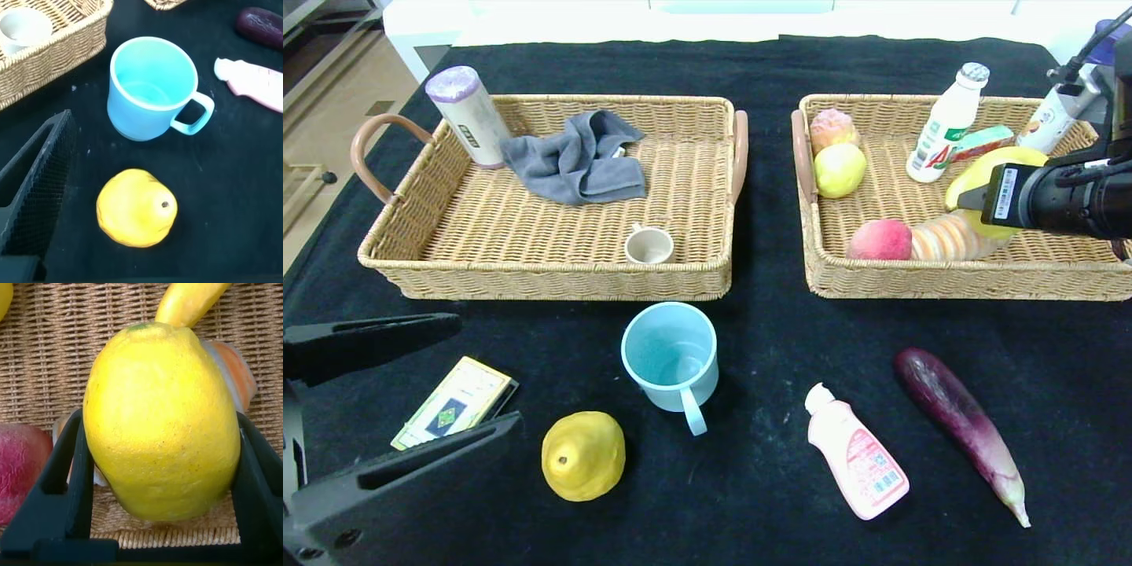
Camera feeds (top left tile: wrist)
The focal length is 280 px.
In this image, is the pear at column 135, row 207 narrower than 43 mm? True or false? false
